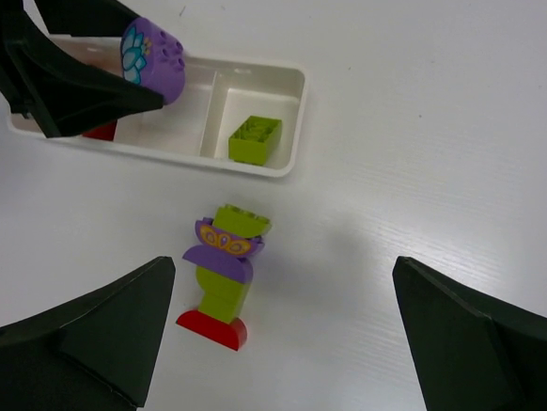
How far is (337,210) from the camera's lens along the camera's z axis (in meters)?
0.35

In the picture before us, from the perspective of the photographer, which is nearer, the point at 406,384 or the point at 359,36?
the point at 406,384

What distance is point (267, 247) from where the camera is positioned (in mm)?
361

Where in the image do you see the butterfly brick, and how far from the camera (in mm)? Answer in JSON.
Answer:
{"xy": [225, 245], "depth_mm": 337}

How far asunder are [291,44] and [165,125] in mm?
153

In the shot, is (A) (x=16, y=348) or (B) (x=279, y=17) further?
(B) (x=279, y=17)

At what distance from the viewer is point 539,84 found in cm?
32.9

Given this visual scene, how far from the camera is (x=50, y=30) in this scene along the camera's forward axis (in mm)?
305

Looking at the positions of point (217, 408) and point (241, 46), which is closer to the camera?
point (217, 408)

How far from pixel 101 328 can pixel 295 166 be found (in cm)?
28.6

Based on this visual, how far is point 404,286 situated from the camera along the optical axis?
13.3 centimetres

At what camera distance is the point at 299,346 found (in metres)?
0.35

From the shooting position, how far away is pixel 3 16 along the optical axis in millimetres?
196

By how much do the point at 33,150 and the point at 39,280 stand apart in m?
0.14

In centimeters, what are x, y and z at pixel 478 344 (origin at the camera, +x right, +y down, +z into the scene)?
(4.7, 3.2, 8.1)

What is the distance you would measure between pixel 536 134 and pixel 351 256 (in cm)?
20.2

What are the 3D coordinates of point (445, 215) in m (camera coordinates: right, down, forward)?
(0.159, 0.010, 0.334)

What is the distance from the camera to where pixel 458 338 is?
9.1 centimetres
